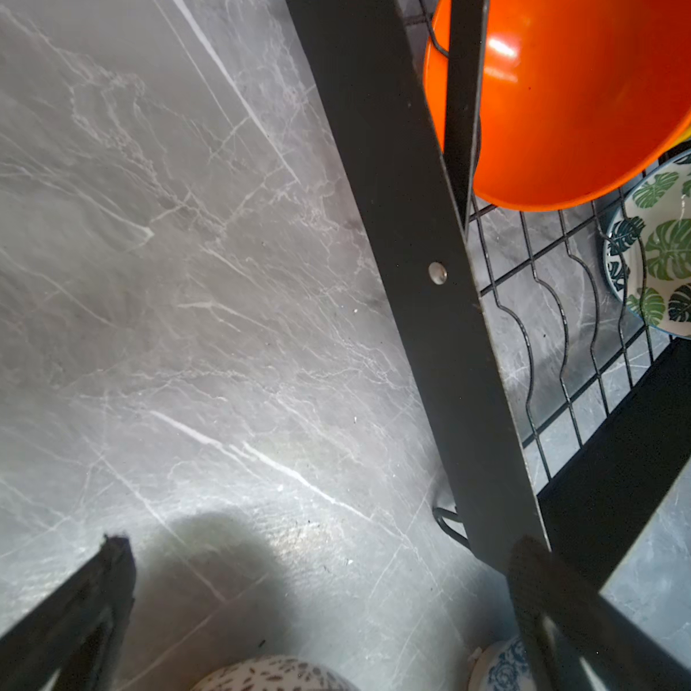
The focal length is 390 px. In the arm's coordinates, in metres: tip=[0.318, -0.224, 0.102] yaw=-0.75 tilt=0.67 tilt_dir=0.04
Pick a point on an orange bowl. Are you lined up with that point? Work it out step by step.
Orange bowl: at (601, 73)
Spot straight below the gripper: (231, 460)
Error right in the image ≈ 0.141 m
Error up in the image ≈ 0.158 m
Image right, in the arm's axes = (cos(yaw), sin(yaw)) = (cos(-0.75), sin(-0.75)) = (0.732, -0.682)
Image up, in the arm's axes = (-sin(yaw), cos(yaw)) = (0.682, 0.732)
Move = error right · image right + error up · image up = 0.141 · (0.732, -0.682) + 0.158 · (0.682, 0.732) = (0.211, 0.019) m
New position = tip + move = (0.318, -0.224) + (0.211, 0.019) = (0.529, -0.205) m
Distance to move = √(0.211² + 0.019²) = 0.212 m
Lined up (within 0.02 m)? 0.212 ≥ 0.02, so no
